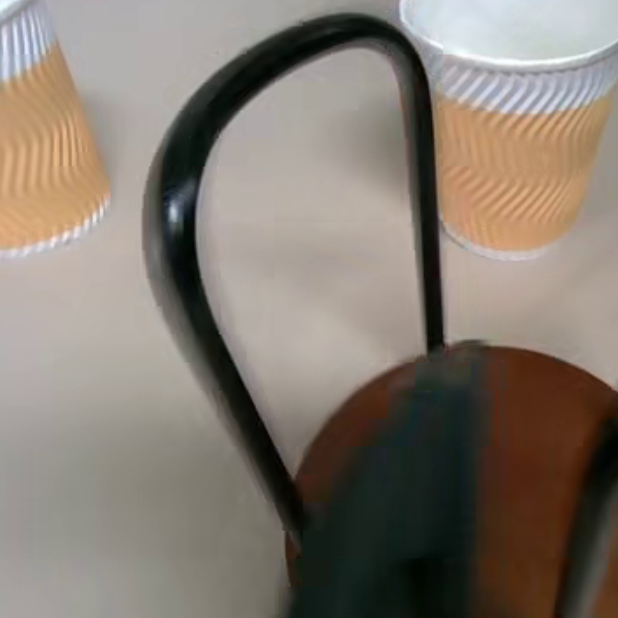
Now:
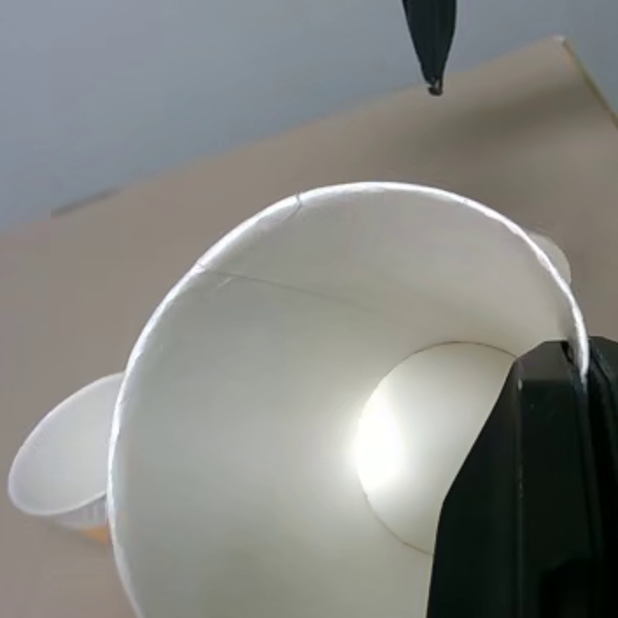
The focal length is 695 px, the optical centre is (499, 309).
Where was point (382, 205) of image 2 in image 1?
moved
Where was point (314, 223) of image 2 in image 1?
moved
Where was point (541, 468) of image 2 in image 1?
on the gripper
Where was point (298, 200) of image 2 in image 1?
moved
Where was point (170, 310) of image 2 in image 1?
moved
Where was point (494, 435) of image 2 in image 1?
on the gripper
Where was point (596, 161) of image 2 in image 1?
out of view
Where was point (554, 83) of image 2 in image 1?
out of view
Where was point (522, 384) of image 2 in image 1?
on the gripper
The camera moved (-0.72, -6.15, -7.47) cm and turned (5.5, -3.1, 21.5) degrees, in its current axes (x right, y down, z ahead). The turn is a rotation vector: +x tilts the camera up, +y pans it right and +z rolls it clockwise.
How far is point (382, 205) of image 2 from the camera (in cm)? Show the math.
Match in image 1: it moved, so can't triangulate
Depth ≈ 9.3 cm
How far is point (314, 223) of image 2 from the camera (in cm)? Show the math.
Match in image 1: it moved, so can't triangulate
Depth ≈ 9.5 cm
